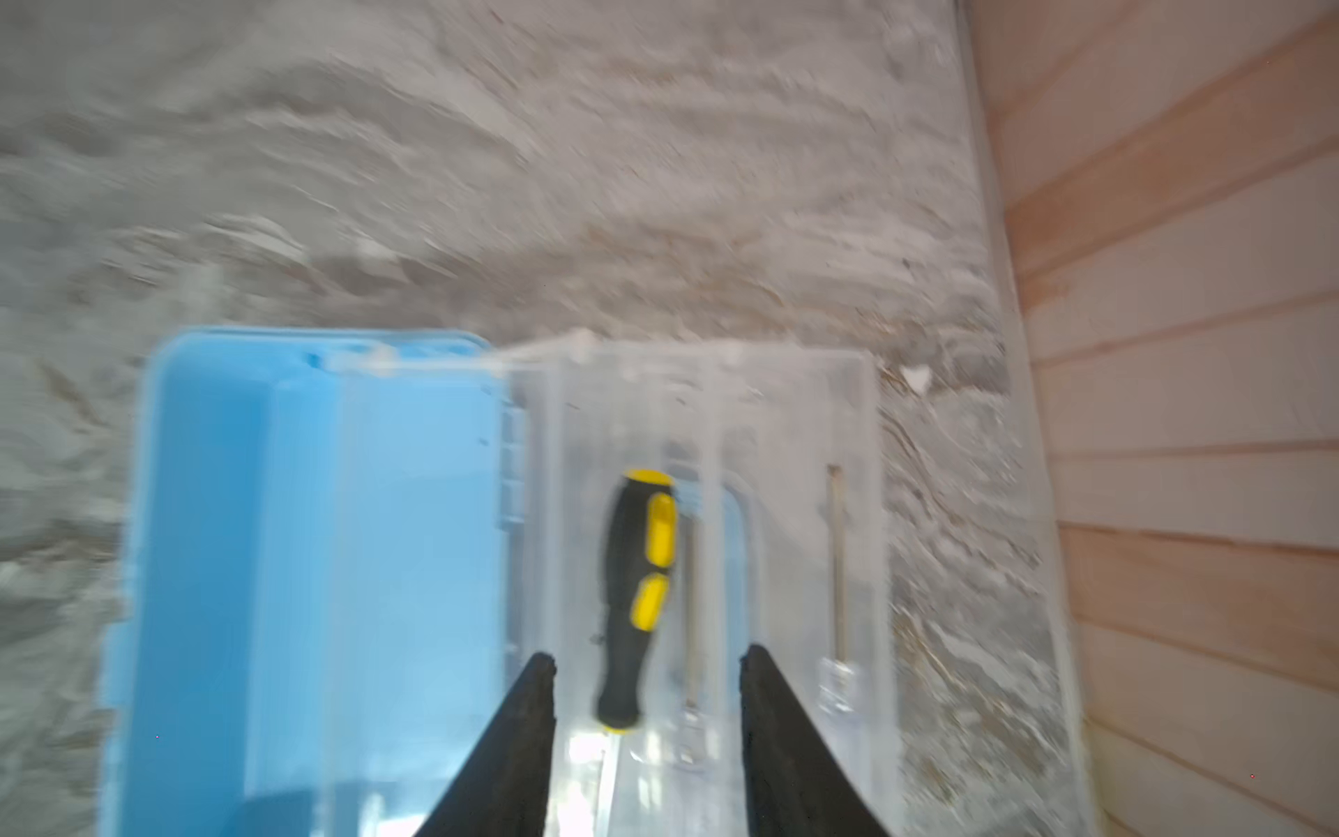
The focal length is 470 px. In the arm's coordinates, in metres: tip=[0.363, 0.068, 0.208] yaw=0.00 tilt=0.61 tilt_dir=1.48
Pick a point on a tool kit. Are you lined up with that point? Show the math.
Tool kit: pixel (420, 507)
Where the gripper would land if lowered straight down: (619, 598)
Error right in the image: about -0.113 m
Error up in the image: about 0.024 m
Image right, in the arm's axes = (cos(yaw), sin(yaw)) = (cos(0.00), sin(0.00)) = (1.000, 0.000)
Image up, in the arm's axes = (-sin(yaw), cos(yaw)) = (0.000, 1.000)
Move = error right * image right + error up * image up = -0.113 * (1.000, 0.000) + 0.024 * (0.000, 1.000) = (-0.113, 0.024) m
New position = tip + move = (0.363, 0.068) + (-0.113, 0.024) = (0.250, 0.092) m
Distance to move = sqrt((-0.113)^2 + 0.024^2) = 0.116 m
Lined up (within 0.02 m)? 0.116 >= 0.02, so no
